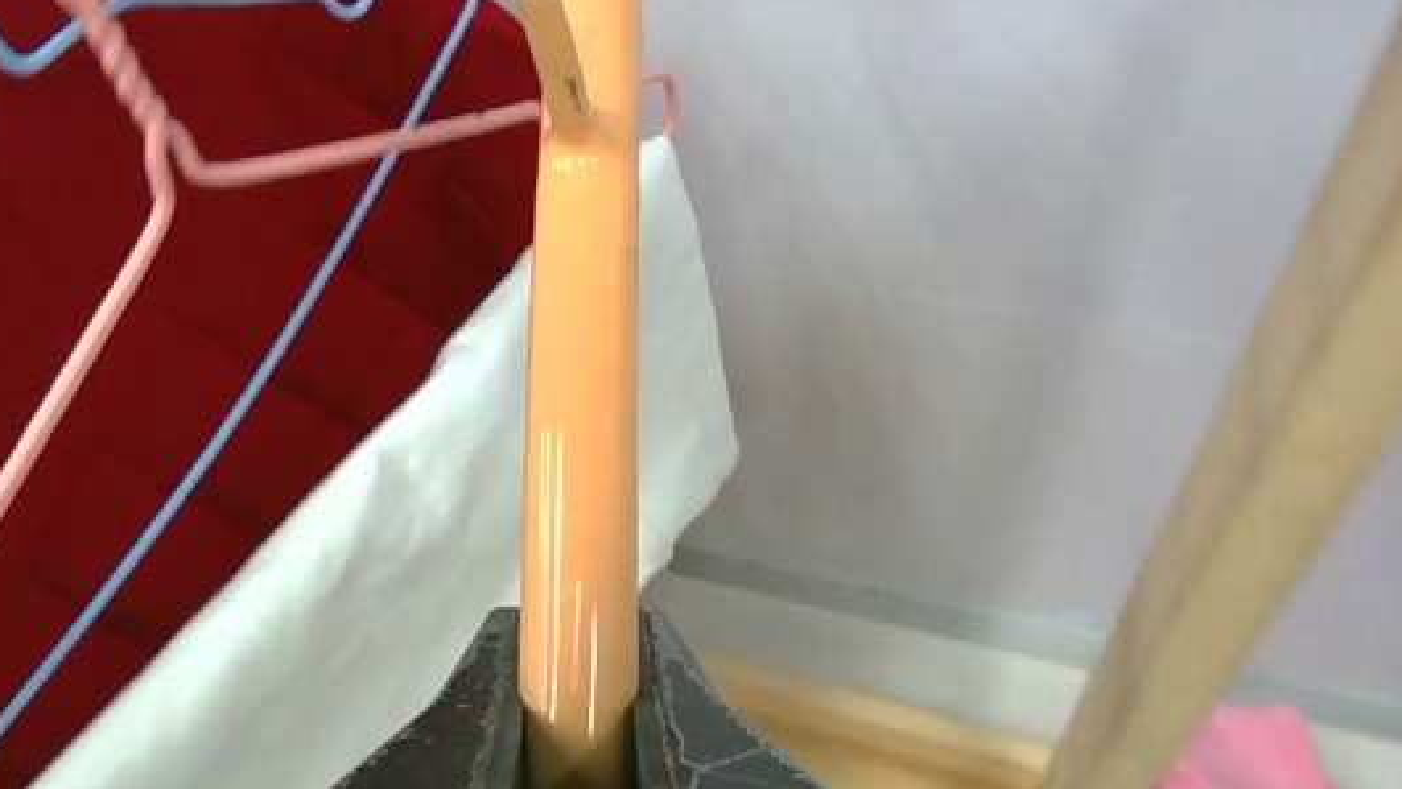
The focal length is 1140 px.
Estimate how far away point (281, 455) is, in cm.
42.0
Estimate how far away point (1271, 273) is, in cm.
45.2
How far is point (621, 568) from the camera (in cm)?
11.3
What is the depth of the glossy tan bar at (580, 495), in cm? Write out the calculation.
True span ≈ 1.1 cm
Opposite edges: (526, 495), (634, 496)
Span in the image = √((634 − 526)² + (496 − 495)²) = 108 px
Distance = focal length × true span / span in the image = 1140 × 1.1 / 108 = 11.6 cm
